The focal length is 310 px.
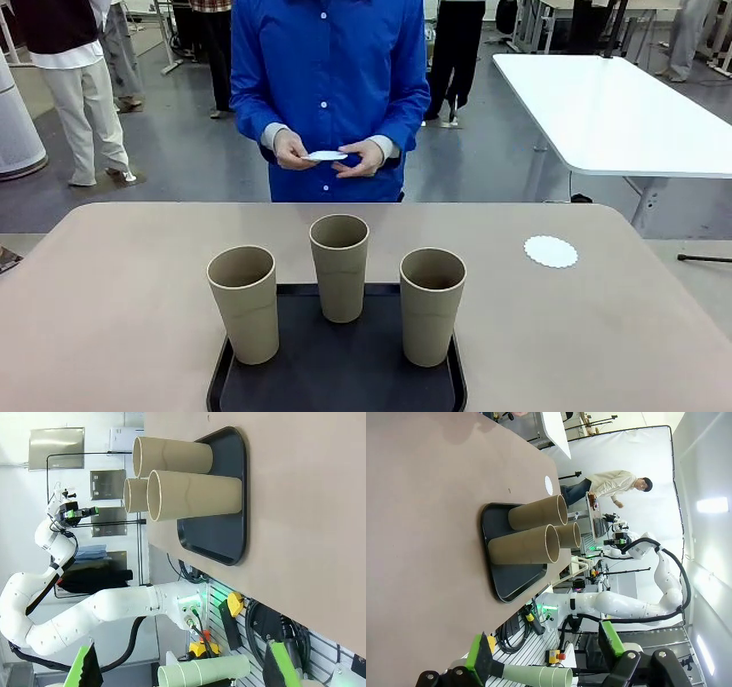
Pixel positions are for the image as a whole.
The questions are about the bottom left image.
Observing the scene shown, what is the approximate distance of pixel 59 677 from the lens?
4112 mm

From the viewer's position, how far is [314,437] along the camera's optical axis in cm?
36.4

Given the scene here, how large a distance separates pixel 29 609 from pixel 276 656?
1.10 meters

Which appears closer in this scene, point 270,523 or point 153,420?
point 270,523

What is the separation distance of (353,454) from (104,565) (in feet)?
13.54

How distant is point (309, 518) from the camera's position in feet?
1.29

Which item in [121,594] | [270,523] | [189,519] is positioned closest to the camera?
[270,523]

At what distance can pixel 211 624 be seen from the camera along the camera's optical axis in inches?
41.10

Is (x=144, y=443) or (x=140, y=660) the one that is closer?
(x=144, y=443)

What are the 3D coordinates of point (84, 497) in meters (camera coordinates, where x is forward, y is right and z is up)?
(4.122, -1.363, 0.732)

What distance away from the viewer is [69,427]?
3964 millimetres

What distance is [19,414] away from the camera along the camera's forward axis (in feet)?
12.12

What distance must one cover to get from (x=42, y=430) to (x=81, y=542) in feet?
5.64

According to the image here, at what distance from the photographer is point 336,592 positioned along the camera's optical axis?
1.155ft

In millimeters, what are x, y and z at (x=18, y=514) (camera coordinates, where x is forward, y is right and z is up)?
(3818, -2253, 502)

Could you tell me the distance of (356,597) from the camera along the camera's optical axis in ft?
1.05

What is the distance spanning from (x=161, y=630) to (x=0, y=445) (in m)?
3.56

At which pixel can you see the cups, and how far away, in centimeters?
[182,482], 48.5 centimeters
